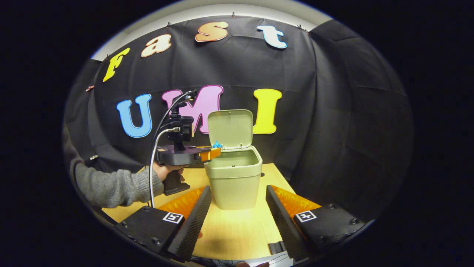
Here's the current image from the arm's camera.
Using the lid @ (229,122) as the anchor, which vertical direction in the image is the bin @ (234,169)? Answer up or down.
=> down
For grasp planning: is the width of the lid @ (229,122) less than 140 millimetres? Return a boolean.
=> false
